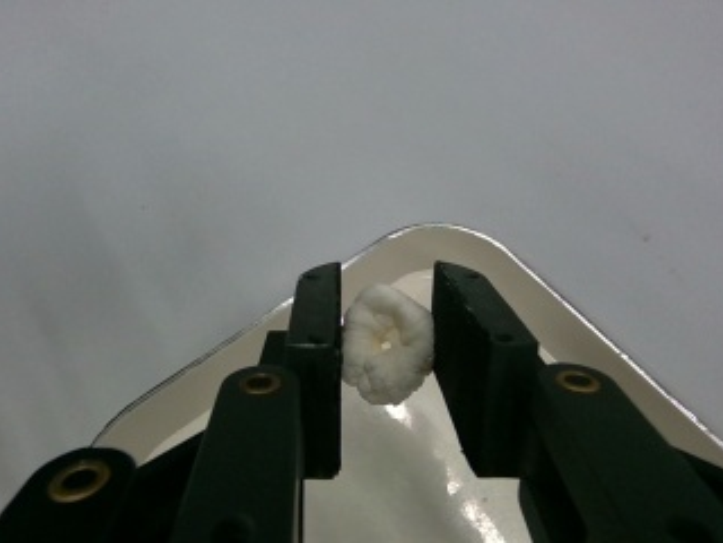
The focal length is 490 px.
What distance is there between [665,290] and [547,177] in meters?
0.060

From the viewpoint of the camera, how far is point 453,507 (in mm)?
137

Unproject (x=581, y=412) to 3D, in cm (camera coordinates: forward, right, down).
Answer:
(6.2, 2.8, 1.8)

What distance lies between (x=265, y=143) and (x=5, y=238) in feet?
0.377

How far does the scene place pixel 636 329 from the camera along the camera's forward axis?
0.534 feet

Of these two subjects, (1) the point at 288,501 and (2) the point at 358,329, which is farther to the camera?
(2) the point at 358,329

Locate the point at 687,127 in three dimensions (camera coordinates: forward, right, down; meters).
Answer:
(0.206, 0.135, -0.059)

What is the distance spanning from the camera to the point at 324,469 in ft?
0.259

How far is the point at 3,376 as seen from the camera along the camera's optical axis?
166mm

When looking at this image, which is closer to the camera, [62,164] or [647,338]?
[647,338]

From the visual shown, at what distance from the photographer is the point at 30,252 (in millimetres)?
193

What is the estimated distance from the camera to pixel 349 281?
6.40 inches

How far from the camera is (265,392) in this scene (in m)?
0.066

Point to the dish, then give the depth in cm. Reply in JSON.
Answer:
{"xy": [590, 329], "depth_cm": 14.3}

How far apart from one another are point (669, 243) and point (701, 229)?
0.014 metres

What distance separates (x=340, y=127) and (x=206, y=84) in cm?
7.5

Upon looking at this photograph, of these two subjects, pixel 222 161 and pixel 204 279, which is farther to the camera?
pixel 222 161

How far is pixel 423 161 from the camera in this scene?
0.674 feet
